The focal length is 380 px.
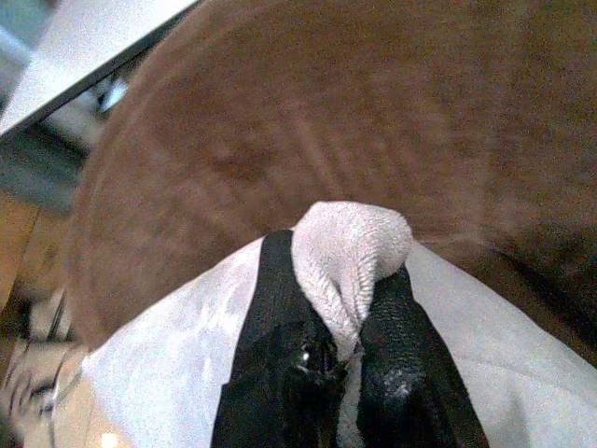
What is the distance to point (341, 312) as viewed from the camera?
0.063 metres

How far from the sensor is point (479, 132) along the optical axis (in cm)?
35.1

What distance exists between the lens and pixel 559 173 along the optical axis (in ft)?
1.039

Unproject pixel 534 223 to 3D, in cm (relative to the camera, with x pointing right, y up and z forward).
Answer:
(23.0, -0.3, 36.8)

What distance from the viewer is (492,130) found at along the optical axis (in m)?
0.343

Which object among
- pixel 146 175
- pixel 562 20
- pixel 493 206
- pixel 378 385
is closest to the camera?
pixel 378 385

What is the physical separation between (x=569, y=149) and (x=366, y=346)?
324mm

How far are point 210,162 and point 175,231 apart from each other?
11.9 centimetres

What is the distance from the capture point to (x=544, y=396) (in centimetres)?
10.5

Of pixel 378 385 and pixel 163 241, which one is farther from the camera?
pixel 163 241

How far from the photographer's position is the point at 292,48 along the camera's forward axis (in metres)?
0.401

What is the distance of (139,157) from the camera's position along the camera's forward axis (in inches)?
20.14

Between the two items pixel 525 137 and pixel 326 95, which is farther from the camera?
pixel 326 95

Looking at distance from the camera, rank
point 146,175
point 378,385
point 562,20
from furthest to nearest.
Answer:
1. point 146,175
2. point 562,20
3. point 378,385

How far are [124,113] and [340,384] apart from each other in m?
0.545

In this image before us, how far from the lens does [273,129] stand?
45.1 centimetres

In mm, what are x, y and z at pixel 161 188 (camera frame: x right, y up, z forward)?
(-186, 44, 520)

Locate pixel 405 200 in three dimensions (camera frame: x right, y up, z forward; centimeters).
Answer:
(12.8, 2.4, 45.6)

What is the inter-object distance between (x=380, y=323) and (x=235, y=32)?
0.443 m

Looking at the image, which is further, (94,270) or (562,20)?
(94,270)

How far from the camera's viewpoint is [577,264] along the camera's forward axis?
13.77 inches

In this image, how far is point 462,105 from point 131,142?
40.9 cm

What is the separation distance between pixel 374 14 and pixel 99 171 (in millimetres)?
405
